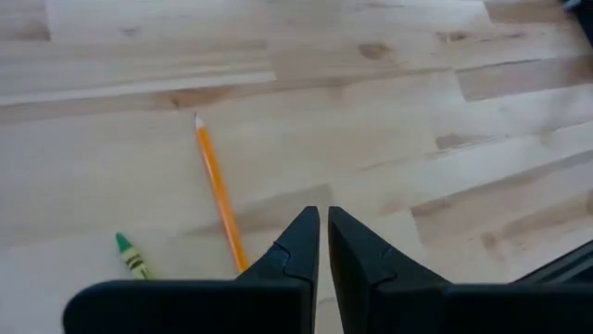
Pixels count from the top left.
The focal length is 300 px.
Does dragging the green crayon at (132,257) rightward take it away from the middle of the image?
No
If this photo were flipped upside down, would the orange pencil at (220,193) appear below the green crayon at (132,257)?
Yes
